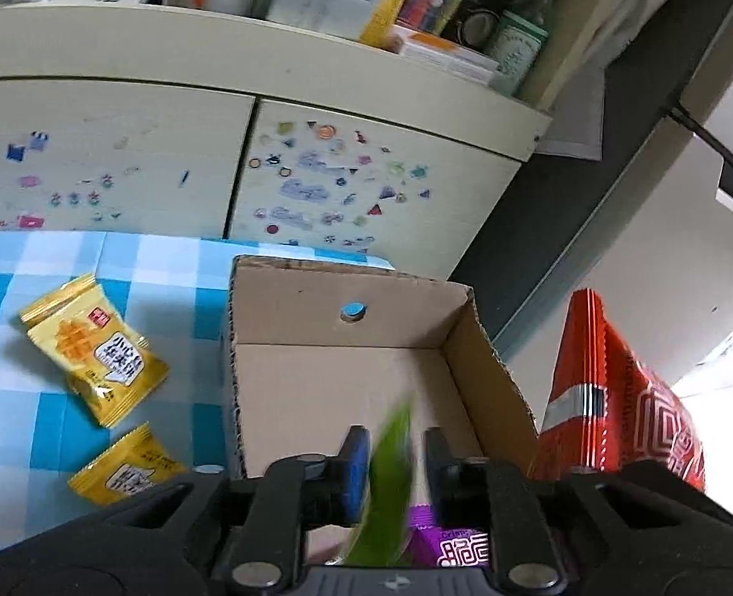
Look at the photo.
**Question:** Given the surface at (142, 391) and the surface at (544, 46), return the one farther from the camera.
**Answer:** surface at (544, 46)

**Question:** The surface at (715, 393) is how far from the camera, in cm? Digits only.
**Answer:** 112.6

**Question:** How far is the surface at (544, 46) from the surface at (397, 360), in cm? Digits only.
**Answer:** 33.4

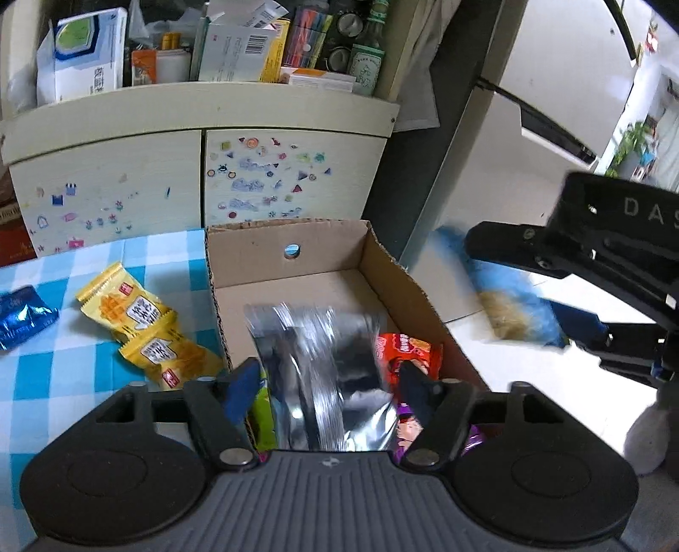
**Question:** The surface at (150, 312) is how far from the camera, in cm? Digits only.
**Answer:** 27.3

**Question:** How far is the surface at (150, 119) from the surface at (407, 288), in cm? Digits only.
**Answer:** 34.3

